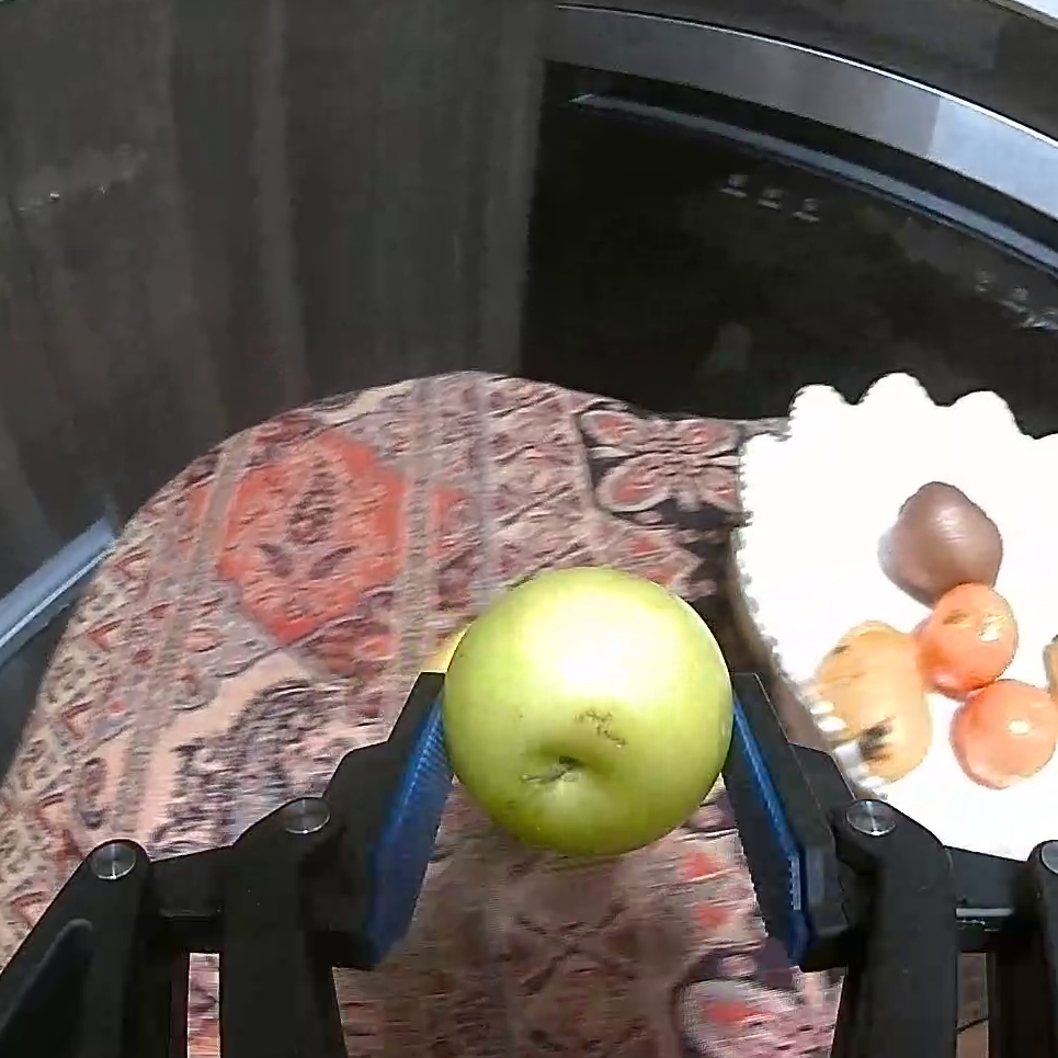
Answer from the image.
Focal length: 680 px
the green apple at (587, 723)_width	0.04 metres
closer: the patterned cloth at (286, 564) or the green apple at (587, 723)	The green apple
